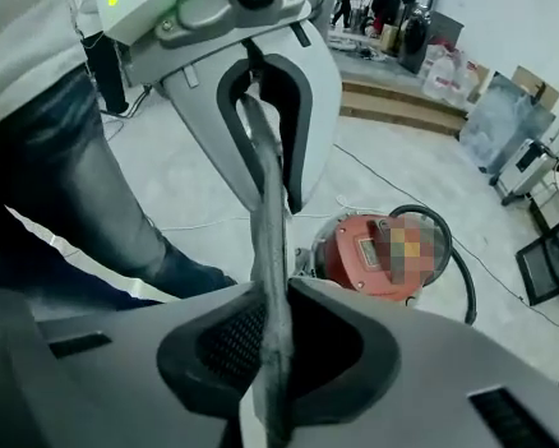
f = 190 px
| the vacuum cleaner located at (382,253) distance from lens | 15 inches |
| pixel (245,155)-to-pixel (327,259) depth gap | 13 inches |
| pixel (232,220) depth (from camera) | 36 inches |
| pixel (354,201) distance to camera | 40 inches |
